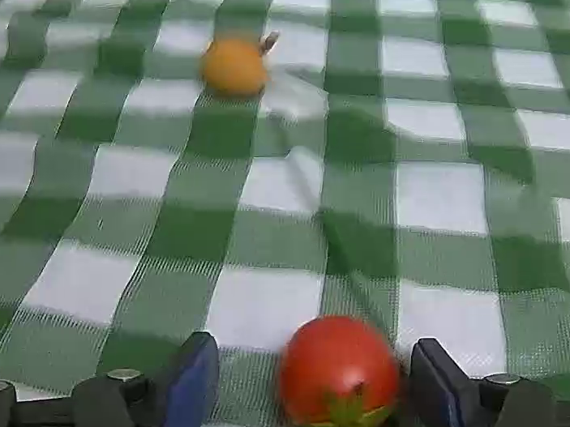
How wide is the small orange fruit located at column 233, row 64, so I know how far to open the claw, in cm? ~3.0 cm
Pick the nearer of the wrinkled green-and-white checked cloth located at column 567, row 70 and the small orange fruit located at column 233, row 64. The small orange fruit
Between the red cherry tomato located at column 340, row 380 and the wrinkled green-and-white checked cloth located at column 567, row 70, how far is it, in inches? ~9.2 in
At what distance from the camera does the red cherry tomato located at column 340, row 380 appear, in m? ~0.138 m
